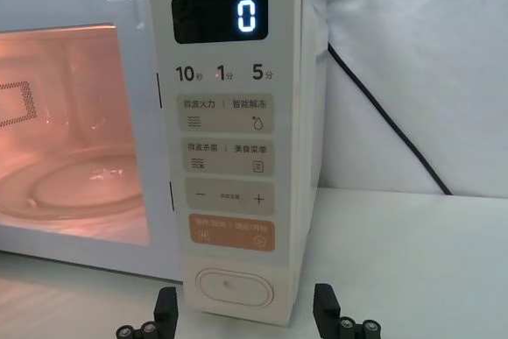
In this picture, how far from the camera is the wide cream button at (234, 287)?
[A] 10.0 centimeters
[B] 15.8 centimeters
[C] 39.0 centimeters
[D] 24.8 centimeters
[D]
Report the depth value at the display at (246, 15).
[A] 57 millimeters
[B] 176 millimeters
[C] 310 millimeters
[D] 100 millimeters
[B]
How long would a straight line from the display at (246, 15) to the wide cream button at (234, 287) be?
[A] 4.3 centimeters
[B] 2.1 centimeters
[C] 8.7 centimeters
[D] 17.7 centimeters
[D]
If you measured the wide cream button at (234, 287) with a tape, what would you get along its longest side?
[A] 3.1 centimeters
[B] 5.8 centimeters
[B]
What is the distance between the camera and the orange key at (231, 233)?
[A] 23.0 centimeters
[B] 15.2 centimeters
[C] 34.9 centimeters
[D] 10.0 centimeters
[A]
